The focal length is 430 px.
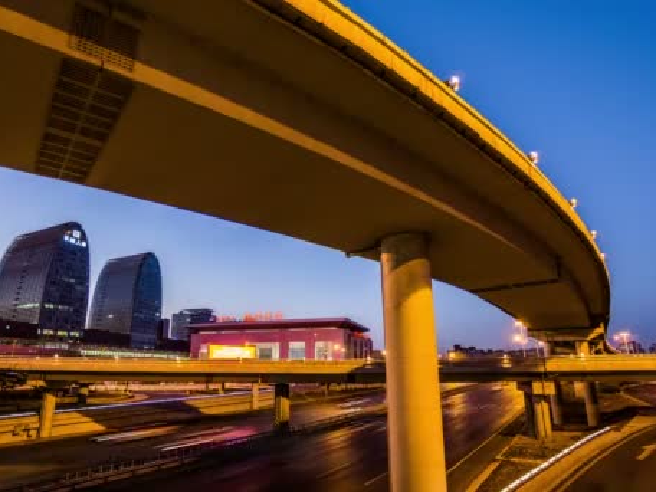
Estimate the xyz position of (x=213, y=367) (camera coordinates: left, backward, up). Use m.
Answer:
(11.84, -43.11, -12.51)

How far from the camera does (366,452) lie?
35097mm

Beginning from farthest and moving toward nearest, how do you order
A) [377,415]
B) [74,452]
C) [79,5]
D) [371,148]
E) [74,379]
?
[377,415], [74,379], [74,452], [371,148], [79,5]

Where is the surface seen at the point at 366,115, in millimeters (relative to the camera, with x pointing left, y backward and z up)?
(-944, -10982, 3323)

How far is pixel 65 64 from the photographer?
6.98m

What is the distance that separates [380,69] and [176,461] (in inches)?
1198

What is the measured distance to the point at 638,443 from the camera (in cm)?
3730

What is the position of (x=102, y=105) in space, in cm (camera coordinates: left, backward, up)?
(448, -813, 279)

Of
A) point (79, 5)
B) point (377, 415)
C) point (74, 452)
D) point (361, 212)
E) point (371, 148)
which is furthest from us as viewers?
point (377, 415)

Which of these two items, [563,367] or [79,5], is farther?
[563,367]

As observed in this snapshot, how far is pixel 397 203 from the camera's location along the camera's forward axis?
13623mm

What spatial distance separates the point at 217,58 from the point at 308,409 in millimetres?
65877

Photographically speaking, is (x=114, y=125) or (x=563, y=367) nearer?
(x=114, y=125)

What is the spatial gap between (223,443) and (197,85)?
36039mm

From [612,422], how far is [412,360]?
53023 millimetres

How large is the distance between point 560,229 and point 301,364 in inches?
1167

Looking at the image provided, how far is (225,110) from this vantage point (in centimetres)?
852

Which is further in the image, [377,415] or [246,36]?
[377,415]

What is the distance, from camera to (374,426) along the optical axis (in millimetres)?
49710

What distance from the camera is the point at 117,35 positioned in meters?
7.24

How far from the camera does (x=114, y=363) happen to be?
42712mm

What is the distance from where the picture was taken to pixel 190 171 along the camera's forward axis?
10.7 m

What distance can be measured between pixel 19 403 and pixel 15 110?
245 feet
